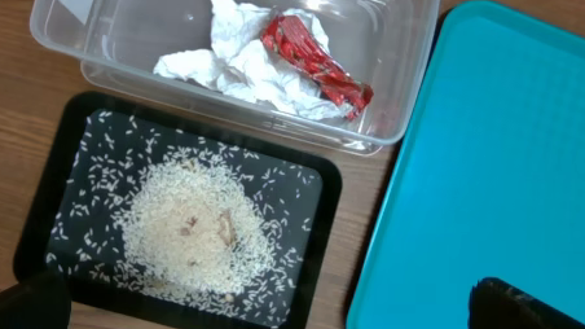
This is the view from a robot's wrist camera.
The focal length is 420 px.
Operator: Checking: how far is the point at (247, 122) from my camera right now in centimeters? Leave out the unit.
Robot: 42.6
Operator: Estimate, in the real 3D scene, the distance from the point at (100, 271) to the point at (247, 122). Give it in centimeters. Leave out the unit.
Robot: 20.6
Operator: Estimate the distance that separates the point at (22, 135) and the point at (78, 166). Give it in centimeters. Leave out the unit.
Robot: 6.5
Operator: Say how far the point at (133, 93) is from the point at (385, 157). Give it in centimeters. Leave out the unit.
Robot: 27.1
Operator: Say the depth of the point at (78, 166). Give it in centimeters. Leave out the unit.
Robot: 40.7
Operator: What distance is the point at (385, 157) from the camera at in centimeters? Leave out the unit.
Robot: 45.7
